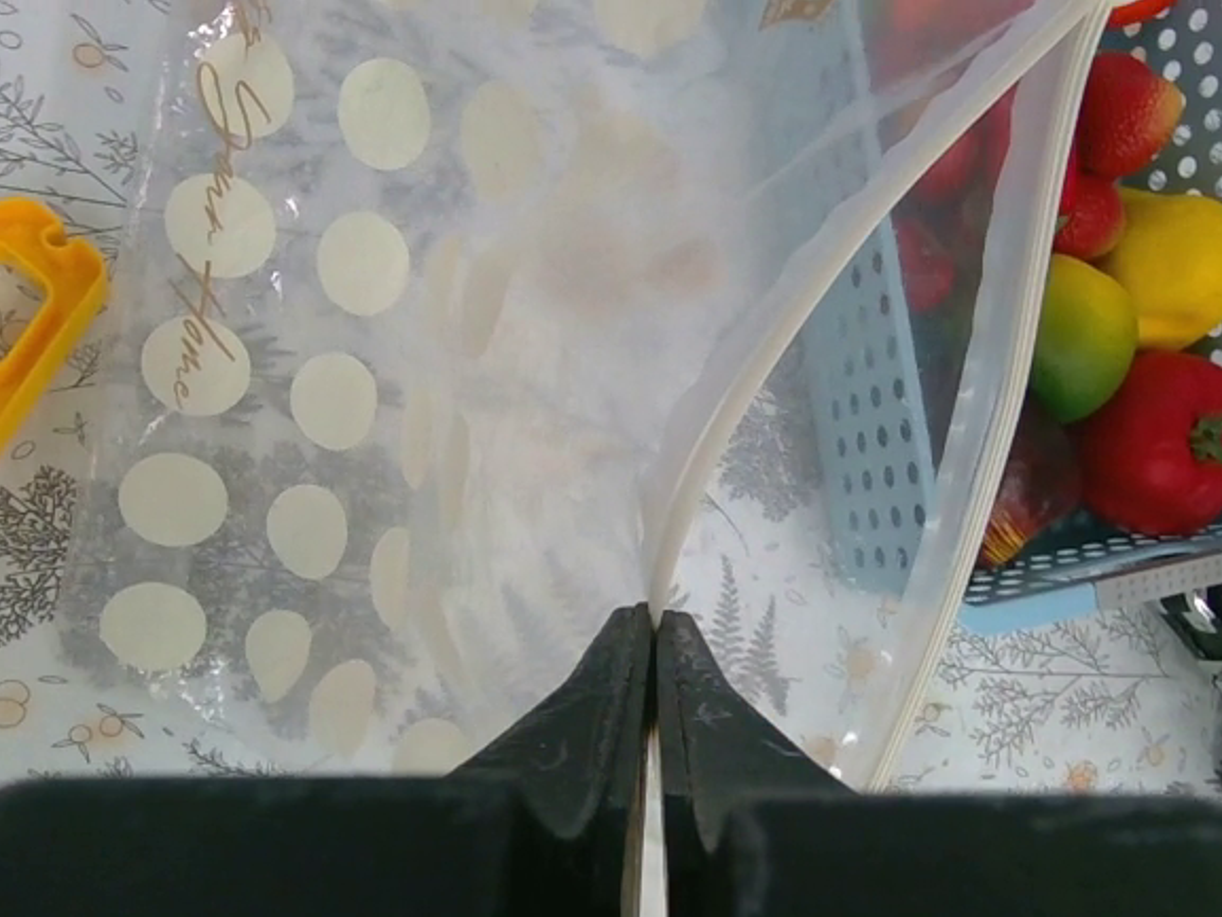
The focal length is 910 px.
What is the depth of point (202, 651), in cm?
30.6
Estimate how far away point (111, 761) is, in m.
0.295
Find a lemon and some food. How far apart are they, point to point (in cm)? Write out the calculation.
Lemon: at (1180, 261), depth ≈ 36.6 cm
Food: at (1167, 447), depth ≈ 36.9 cm
Offset across the image ≈ 7.5 cm
Depth offset = 36.9 - 36.6 = 0.3 cm
Total distance = √(offset across the image² + depth offset²) = √(7.5² + 0.3²) = 7.5 cm
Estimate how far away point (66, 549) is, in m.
0.294
